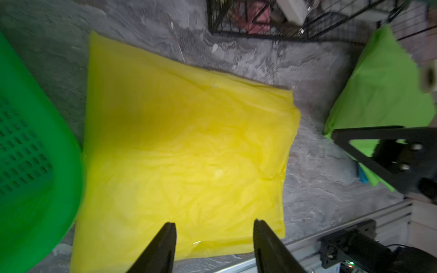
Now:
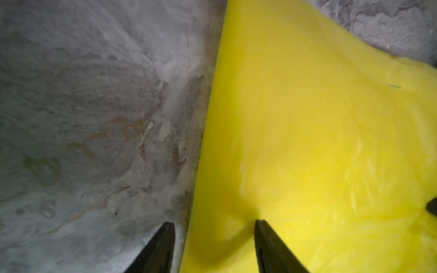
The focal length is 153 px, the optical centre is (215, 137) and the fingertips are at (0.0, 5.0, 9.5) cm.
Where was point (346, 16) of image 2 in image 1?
[271, 70]
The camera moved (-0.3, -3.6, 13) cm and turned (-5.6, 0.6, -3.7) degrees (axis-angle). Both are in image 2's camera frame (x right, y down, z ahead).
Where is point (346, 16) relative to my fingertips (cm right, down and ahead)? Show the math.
In image 1: (271, 70)
Lens distortion: small
Without the rotation = (271, 70) rotated by (5.6, -0.6, 3.7) degrees = (277, 56)
Disparity in x = 277 - 346 = -69 px
Pixels from centre = 277 - 215 = 62 px
Depth = (focal length × move right - pixels from centre × move ahead) / disparity = (153 × (-0.3) - 62 × 13) / (-69) = (-45.9 - 806) / (-69) = -851.9 / (-69) = 12.3 cm
Right of the camera ≈ 10.6 cm
Down from the camera ≈ -9.2 cm
Offset = (right, down, depth) - fingertips = (10.6, -9.2, 12.3) - (0.0, 5.0, 9.5) = (10.6, -14.2, 2.8) cm
Between the fingers? no
